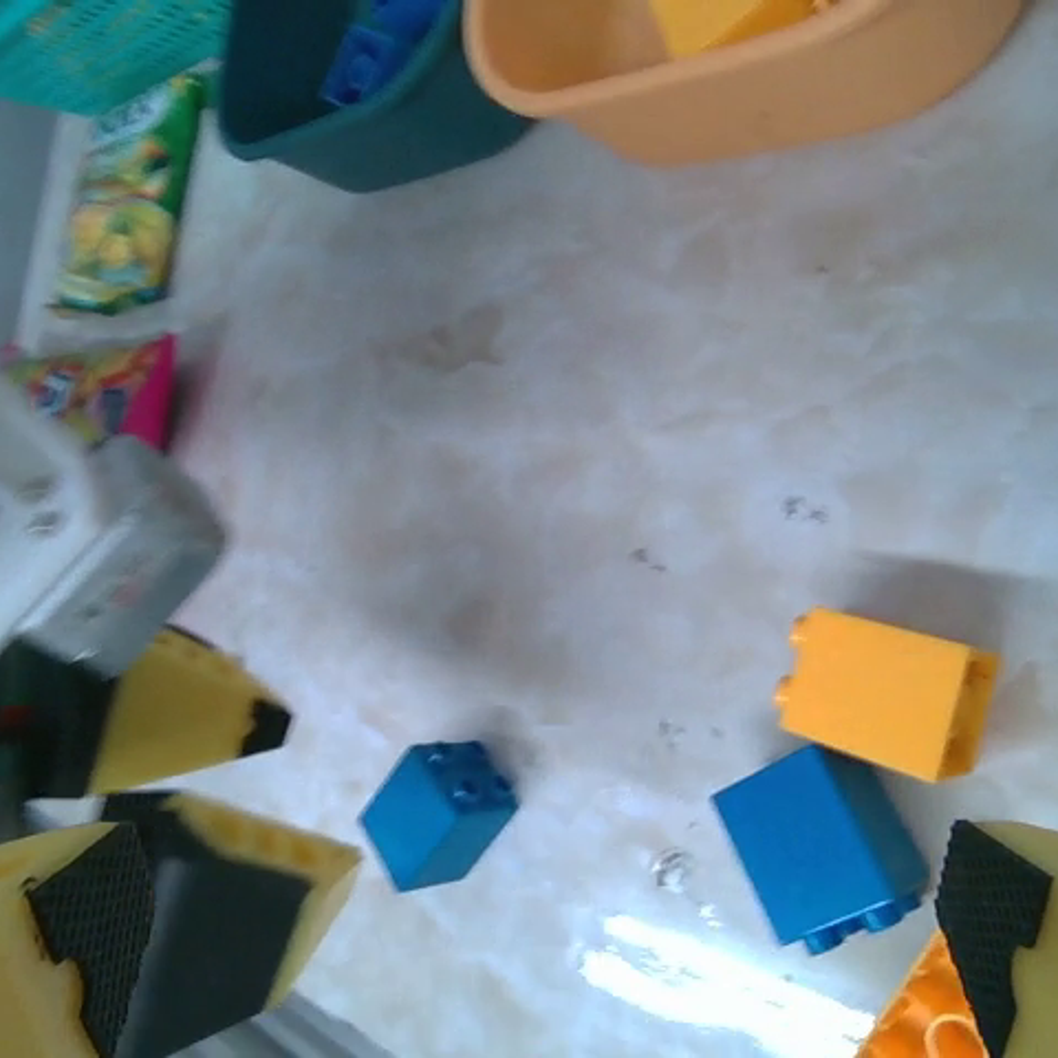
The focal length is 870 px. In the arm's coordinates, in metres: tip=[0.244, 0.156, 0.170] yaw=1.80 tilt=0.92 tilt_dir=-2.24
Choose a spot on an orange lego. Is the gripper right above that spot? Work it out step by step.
Orange lego: pixel (926, 1023)
Where the gripper would land: (958, 787)
Error right in the picture ≈ -0.006 m
Error up in the picture ≈ -0.050 m
Picture right, in the arm's axes = (cos(yaw), sin(yaw)) = (cos(1.80), sin(1.80)) = (-0.227, 0.974)
Picture up, in the arm's axes = (-sin(yaw), cos(yaw)) = (-0.974, -0.227)
Move = error right * picture right + error up * picture up = -0.006 * (-0.227, 0.974) + (-0.050) * (-0.974, -0.227) = (0.050, 0.006) m
Goal = tip + move = (0.244, 0.156) + (0.050, 0.006) = (0.294, 0.162) m
Distance to move = sqrt(0.050^2 + 0.006^2) = 0.050 m
Lined up (within 0.02 m)? 0.050 >= 0.02, so no
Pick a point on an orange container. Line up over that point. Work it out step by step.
Orange container: pixel (858, 67)
Where the gripper would land: (958, 787)
Error right in the picture ≈ 0.009 m (measured parallel to the ground, though from here the point appears left of the landing spot)
Error up in the picture ≈ 0.174 m
Picture right, in the arm's axes = (cos(yaw), sin(yaw)) = (cos(1.80), sin(1.80)) = (-0.227, 0.974)
Picture up, in the arm's axes = (-sin(yaw), cos(yaw)) = (-0.974, -0.227)
Move = error right * picture right + error up * picture up = 0.009 * (-0.227, 0.974) + 0.174 * (-0.974, -0.227) = (-0.172, -0.031) m
Goal = tip + move = (0.244, 0.156) + (-0.172, -0.031) = (0.072, 0.125) m
Distance to move = sqrt((-0.172)^2 + (-0.031)^2) = 0.175 m
Already lined up (within 0.02 m)? 0.175 >= 0.02, so no
